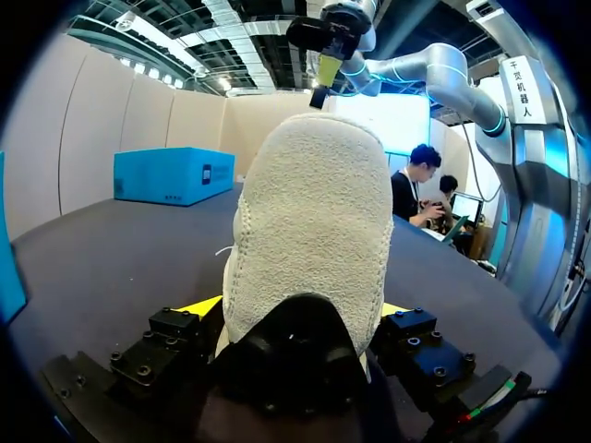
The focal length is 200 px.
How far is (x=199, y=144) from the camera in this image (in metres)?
2.321

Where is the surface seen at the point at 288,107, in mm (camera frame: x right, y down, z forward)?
(-64, -1525, 2182)

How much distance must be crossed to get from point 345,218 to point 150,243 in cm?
26.0

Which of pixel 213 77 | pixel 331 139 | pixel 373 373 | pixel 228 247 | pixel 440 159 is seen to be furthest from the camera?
pixel 213 77

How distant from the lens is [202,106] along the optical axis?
212.5 cm

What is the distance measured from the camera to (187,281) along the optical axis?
157 mm

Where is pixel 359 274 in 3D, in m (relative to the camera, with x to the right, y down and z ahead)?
(0.021, 0.016, 0.059)

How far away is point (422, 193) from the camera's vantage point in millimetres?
1652

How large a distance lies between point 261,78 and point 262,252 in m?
5.761

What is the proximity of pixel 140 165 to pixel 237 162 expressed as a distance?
7.568 feet

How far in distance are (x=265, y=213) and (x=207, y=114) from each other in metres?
2.932

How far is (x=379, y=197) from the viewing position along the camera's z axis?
61mm

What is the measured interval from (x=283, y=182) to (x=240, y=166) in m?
2.708

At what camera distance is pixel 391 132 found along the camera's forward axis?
154.8 cm

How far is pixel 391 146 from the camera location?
1583mm

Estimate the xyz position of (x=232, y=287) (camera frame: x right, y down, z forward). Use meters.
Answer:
(-0.021, 0.021, 0.063)

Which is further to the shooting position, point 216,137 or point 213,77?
point 213,77

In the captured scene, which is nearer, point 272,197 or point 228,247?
point 272,197

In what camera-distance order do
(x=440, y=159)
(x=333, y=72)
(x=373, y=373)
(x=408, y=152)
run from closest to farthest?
1. (x=373, y=373)
2. (x=333, y=72)
3. (x=440, y=159)
4. (x=408, y=152)

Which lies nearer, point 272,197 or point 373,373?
point 272,197

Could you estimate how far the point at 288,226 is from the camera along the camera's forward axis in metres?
0.060

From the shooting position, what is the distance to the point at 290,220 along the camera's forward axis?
6.0cm

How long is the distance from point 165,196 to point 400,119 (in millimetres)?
1927
